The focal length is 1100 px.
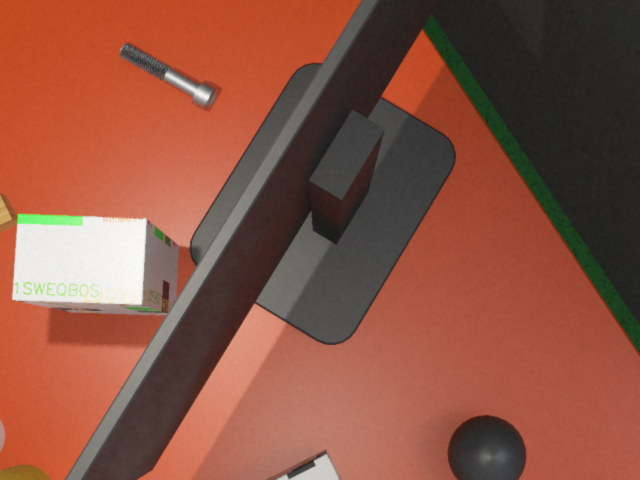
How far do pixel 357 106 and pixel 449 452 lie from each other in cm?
33.5

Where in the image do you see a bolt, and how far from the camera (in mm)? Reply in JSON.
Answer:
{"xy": [171, 77], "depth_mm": 995}

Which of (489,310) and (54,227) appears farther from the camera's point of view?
(489,310)

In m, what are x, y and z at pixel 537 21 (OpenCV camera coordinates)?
(0.250, -0.251, 1.268)

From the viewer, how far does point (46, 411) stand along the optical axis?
981mm

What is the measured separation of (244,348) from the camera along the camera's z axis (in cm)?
98.7

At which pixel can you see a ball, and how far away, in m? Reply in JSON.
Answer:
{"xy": [486, 450], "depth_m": 0.912}

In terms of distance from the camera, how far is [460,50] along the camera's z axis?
162.7cm

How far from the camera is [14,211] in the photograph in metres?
1.00

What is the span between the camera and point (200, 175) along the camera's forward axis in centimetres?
100.5

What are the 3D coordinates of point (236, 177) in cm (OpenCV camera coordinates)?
(-7.5, -5.6, 99.5)

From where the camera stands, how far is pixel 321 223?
0.90 meters

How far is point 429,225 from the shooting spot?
3.279 ft

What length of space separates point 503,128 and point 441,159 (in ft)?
2.19

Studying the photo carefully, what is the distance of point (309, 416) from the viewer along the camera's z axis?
3.216 ft

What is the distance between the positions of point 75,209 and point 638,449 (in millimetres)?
547

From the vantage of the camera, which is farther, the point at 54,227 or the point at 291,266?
the point at 291,266

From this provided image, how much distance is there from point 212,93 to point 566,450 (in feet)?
1.47
